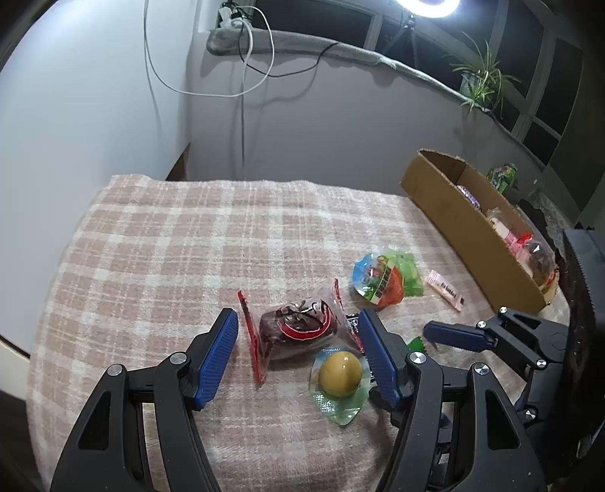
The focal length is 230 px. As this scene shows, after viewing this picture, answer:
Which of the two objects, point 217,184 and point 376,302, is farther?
point 217,184

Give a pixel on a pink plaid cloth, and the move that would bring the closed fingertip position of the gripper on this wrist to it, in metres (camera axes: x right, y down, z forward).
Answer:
(189,246), offset (-0.085, -0.039, 0.037)

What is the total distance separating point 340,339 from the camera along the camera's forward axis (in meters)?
0.142

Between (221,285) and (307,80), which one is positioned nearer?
(221,285)

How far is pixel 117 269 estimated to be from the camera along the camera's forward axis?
0.139 m

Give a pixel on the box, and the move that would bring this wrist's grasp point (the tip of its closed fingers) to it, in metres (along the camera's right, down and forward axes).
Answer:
[469, 231], offset (0.184, -0.056, 0.070)

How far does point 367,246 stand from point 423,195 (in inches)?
4.96

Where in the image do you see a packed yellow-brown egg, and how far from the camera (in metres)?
[339, 374], 0.114 metres

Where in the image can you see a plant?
(480,80)

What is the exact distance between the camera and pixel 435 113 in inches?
20.19

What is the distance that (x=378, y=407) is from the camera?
11.6 cm

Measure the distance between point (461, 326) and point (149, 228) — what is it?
0.848 feet

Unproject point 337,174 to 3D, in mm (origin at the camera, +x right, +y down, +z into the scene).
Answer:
(117, -234, 671)

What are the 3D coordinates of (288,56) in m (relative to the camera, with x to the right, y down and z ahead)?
(-0.023, -0.451, 0.399)

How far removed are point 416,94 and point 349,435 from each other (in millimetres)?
719

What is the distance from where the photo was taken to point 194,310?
0.137 m

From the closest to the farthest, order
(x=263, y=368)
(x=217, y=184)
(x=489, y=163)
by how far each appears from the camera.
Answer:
(x=263, y=368) → (x=217, y=184) → (x=489, y=163)

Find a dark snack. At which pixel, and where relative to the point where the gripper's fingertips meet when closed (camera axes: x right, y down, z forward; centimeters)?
(295, 326), offset (-0.1, 0.3, -1.8)

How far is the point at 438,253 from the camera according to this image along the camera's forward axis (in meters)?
0.221

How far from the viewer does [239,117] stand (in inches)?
20.04

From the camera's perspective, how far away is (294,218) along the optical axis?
209 millimetres

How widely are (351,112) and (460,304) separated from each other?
54.0cm
